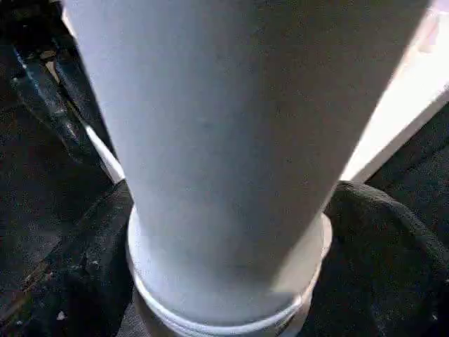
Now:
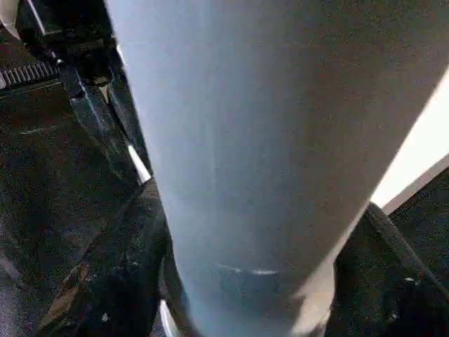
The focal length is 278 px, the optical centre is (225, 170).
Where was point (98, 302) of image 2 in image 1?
on the gripper
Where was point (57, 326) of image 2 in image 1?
on the gripper
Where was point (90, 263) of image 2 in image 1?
on the gripper
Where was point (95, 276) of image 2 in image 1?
on the gripper
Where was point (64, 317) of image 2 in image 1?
on the gripper
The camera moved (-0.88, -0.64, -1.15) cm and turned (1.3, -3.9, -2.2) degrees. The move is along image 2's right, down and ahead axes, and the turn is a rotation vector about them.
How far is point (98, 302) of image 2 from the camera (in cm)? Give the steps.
Same point in image 1: it moves with the camera, so can't triangulate
Depth by eye ≈ 6.0 cm
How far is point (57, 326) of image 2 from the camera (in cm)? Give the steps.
Same point in image 1: it moves with the camera, so can't triangulate
Depth by eye ≈ 5.4 cm
